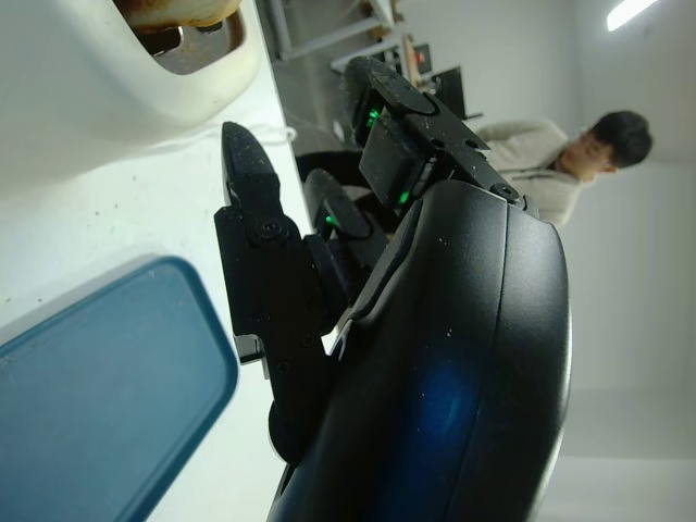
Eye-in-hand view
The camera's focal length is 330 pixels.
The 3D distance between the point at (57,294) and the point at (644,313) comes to 4.1 meters.
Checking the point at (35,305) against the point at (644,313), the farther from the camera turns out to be the point at (644,313).
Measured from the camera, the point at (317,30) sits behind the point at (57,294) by 2.4 meters.
